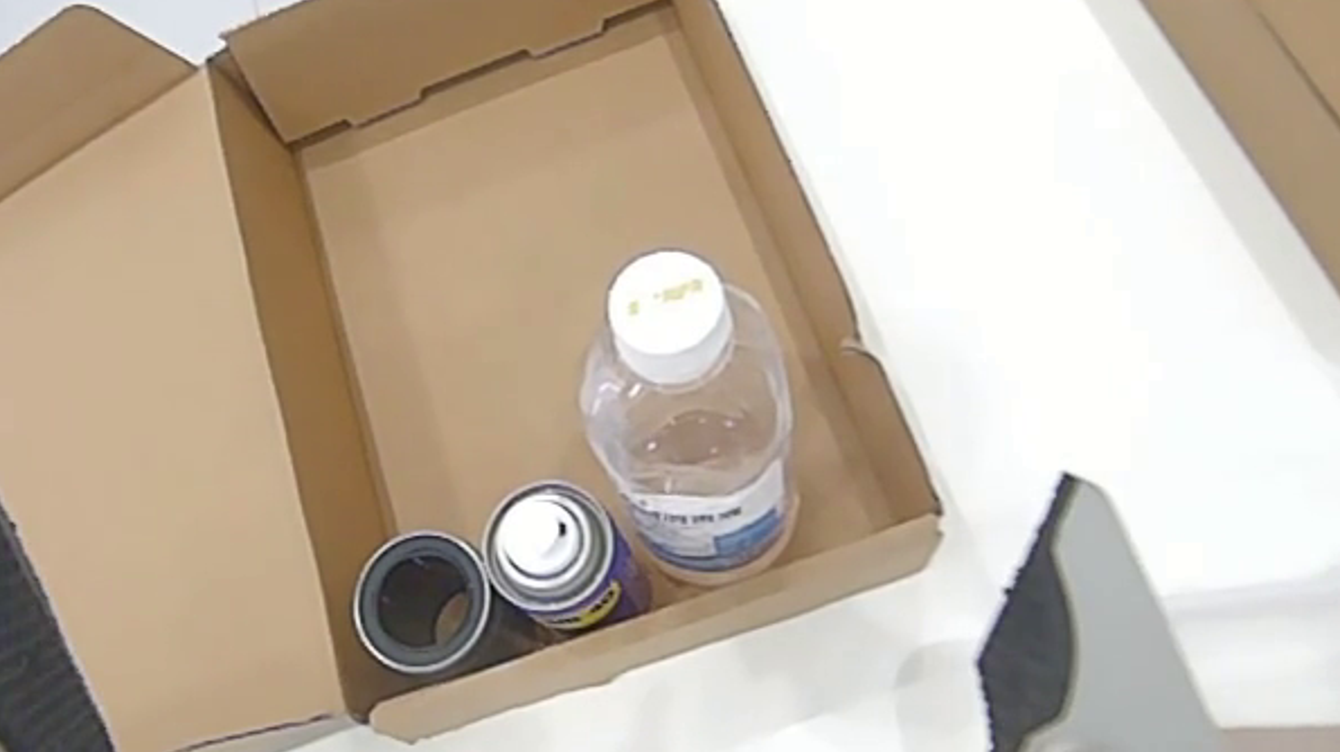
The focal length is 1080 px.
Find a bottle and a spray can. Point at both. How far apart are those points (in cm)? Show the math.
Bottle: at (690, 413), depth: about 29.4 cm
Spray can: at (561, 561), depth: about 34.1 cm
Gap across the image: about 5.7 cm
Depth gap = 34.1 - 29.4 = 4.7 cm
Total distance = sqrt(gap across the image^2 + depth gap^2) = sqrt(5.7^2 + 4.7^2) = 7.4 cm
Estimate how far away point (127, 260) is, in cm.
47.8
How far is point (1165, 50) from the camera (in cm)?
46.1
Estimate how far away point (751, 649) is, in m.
0.421
